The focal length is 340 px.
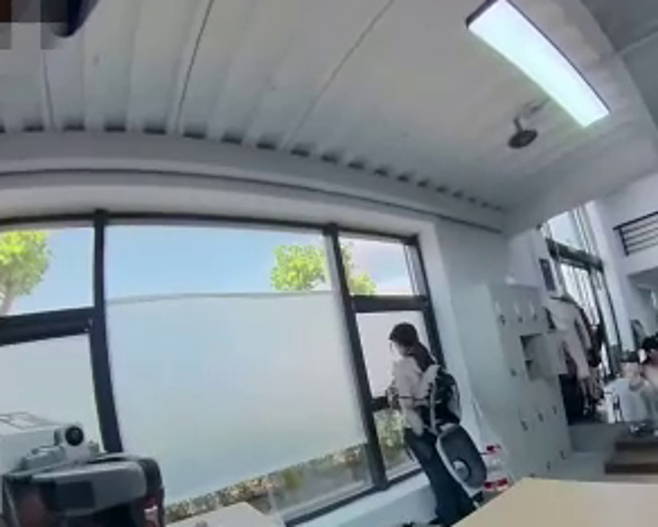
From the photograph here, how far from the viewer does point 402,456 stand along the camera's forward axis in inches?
94.63

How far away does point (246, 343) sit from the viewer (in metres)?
2.282

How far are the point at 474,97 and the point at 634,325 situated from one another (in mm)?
4473

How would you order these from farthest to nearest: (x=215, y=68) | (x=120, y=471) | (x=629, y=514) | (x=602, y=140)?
(x=602, y=140), (x=215, y=68), (x=629, y=514), (x=120, y=471)

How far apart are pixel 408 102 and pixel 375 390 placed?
2.051m

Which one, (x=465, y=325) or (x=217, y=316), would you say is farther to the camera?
(x=465, y=325)

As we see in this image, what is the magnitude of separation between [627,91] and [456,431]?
8.140ft

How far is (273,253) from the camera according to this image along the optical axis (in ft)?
8.595

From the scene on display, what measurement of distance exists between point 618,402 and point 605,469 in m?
1.011

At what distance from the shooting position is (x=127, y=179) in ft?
6.556

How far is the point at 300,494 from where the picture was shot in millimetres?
2001

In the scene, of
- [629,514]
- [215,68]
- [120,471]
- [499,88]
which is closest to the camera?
[120,471]

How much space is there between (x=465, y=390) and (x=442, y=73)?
2.376 metres

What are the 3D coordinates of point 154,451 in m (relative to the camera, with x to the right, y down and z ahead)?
(-1.082, 1.022, 1.774)

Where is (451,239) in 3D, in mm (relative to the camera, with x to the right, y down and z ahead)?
(1145, -260, 3169)

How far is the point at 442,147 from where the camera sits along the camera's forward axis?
257.2 cm

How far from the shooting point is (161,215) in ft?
7.634

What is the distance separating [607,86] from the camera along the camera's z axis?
1.862m

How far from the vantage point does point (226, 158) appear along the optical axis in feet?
7.349

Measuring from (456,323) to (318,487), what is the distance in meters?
1.749

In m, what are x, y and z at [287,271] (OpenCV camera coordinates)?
(-0.309, 0.054, 2.617)

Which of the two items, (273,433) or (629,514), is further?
(273,433)

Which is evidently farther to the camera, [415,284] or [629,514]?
[415,284]
